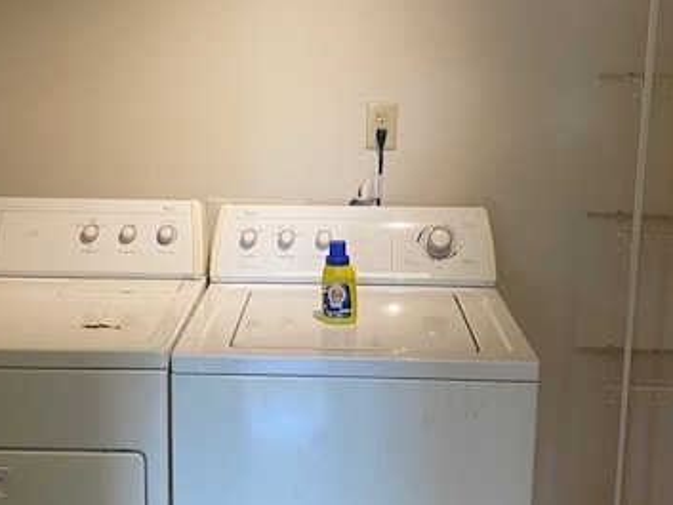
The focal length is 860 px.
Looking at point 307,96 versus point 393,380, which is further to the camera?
point 307,96

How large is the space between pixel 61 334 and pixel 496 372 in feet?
2.47

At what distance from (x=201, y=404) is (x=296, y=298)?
16.9 inches

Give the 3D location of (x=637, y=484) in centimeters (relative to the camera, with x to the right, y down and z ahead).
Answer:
(78, 60, 229)

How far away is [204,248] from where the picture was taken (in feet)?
6.47

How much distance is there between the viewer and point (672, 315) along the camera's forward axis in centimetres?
219

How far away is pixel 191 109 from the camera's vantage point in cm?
210

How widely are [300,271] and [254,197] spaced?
33cm

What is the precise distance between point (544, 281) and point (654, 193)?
34cm

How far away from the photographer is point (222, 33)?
2.06 meters

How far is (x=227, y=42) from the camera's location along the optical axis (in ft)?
6.78

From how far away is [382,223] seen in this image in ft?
6.41

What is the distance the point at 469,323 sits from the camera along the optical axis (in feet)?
5.43

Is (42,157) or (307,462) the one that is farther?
(42,157)

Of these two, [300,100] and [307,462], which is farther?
[300,100]

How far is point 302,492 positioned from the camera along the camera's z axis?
1472mm

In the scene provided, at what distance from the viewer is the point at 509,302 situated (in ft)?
7.23

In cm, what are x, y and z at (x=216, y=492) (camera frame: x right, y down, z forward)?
(-20, 41, 147)

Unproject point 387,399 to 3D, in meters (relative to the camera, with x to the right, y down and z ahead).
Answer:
(0.08, 0.24, 1.44)

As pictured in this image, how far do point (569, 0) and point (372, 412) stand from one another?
1160mm

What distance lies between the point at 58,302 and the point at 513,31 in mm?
1219
